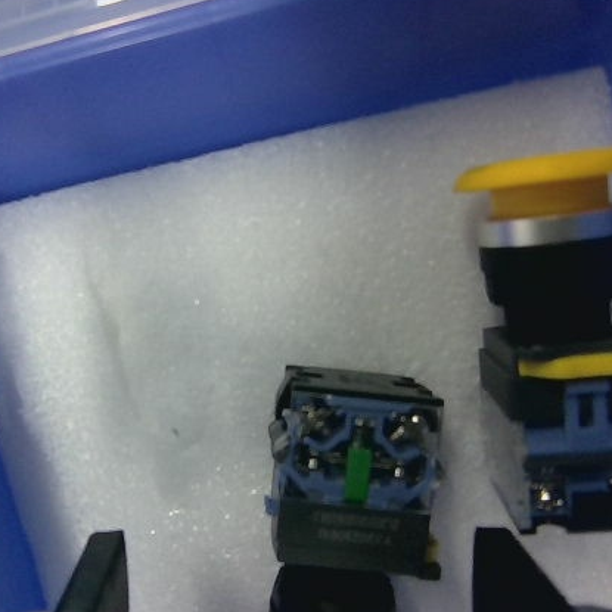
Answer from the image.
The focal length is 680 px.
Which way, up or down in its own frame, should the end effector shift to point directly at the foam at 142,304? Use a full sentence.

To aim directly at the foam at 142,304, the end effector must shift, in its own frame, up.

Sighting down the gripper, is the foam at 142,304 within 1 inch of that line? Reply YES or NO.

NO

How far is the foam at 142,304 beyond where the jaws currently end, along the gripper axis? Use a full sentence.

Moving straight along its axis, the tool tip reaches the level of the foam at 142,304 after 0.025 meters.

